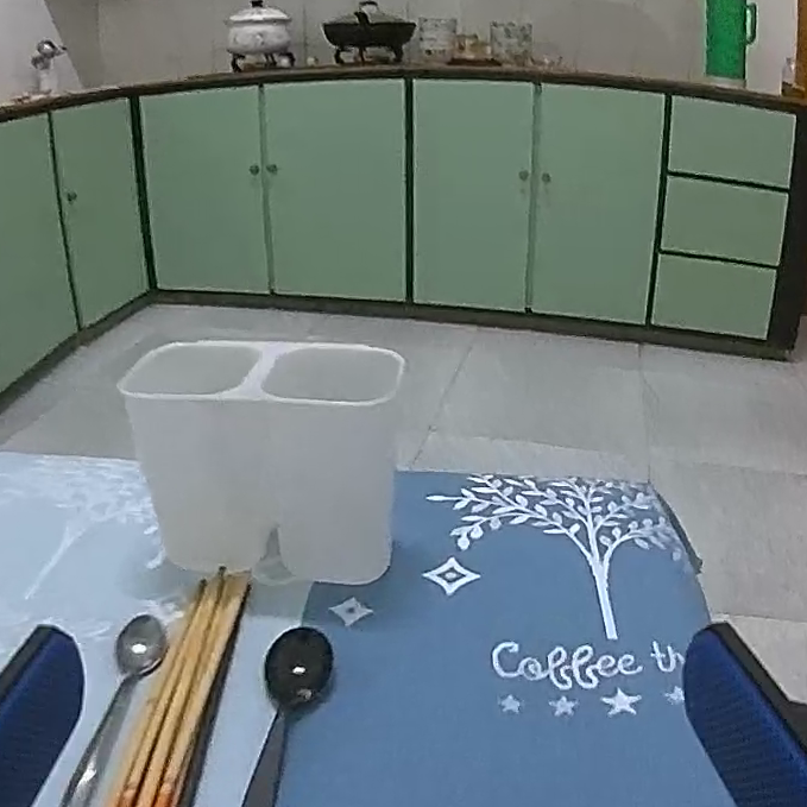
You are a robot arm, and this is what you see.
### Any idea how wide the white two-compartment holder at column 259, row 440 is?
Approximately 145 millimetres.

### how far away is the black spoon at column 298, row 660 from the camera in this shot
Approximately 351 millimetres.

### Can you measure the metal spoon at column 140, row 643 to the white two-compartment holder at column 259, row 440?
Approximately 129 millimetres.

